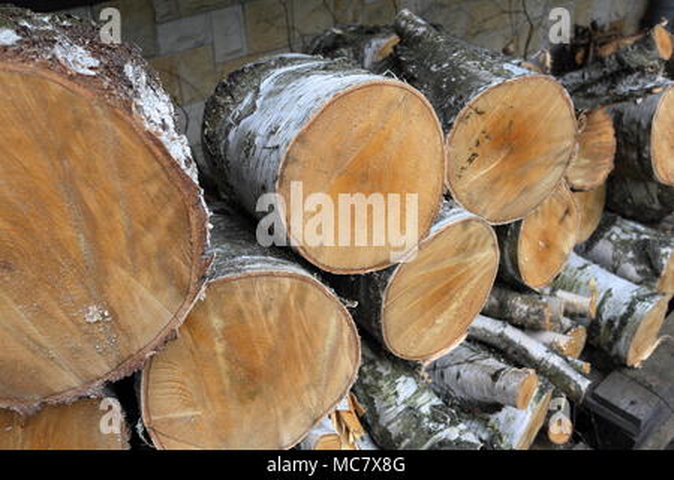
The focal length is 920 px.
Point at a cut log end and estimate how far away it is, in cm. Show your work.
Location: (252, 366)
Opposite edges: (146, 425), (346, 312)
Size in the image = √((346 - 146)² + (425 - 312)²) = 230 px
True size ≈ 28.0 cm
Depth = focal length × true size / size in the image = 920 × 28.0 / 230 = 112.0 cm
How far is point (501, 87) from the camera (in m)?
1.270
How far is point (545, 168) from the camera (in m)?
1.377
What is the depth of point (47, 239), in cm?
92.1
